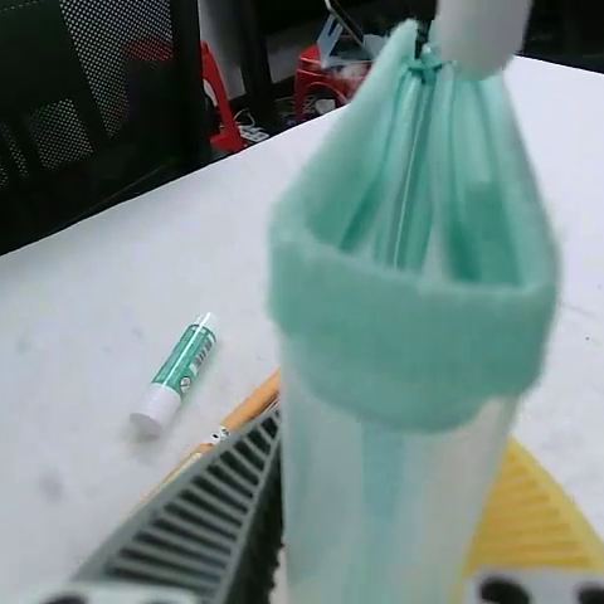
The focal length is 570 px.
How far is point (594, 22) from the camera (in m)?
1.426
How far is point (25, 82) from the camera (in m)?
0.510
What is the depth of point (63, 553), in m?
0.263
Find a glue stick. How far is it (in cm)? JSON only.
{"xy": [179, 370], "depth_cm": 32.2}
